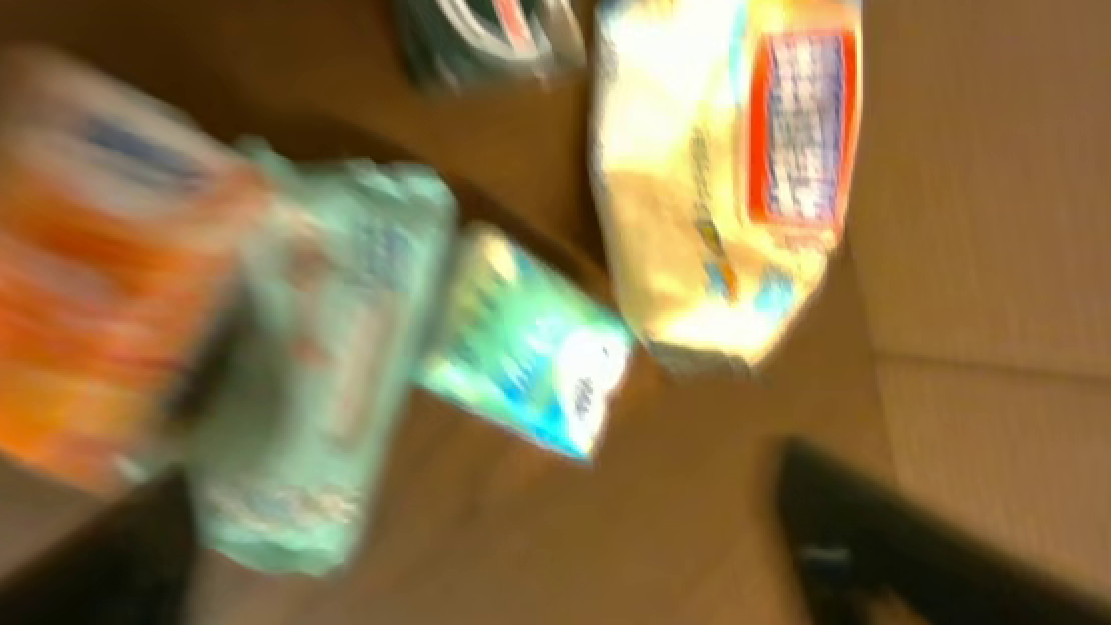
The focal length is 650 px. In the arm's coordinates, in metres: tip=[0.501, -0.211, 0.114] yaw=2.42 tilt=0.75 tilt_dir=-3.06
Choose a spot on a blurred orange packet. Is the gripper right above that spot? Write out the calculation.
Blurred orange packet: at (23, 289)
Where the gripper would land: (290, 427)
Offset right in the image ≈ -0.058 m
Offset up in the image ≈ 0.033 m
Image right, in the arm's axes = (cos(yaw), sin(yaw)) = (cos(2.42), sin(2.42)) = (-0.751, 0.661)
Image up, in the arm's axes = (-sin(yaw), cos(yaw)) = (-0.661, -0.751)
Move = offset right · image right + offset up · image up = -0.058 · (-0.751, 0.661) + 0.033 · (-0.661, -0.751) = (0.022, -0.063) m
New position = tip + move = (0.501, -0.211) + (0.022, -0.063) = (0.523, -0.274) m
Length of the move = √(0.022² + (-0.063)²) = 0.067 m
Lined up (within 0.02 m)? 0.067 ≥ 0.02, so no
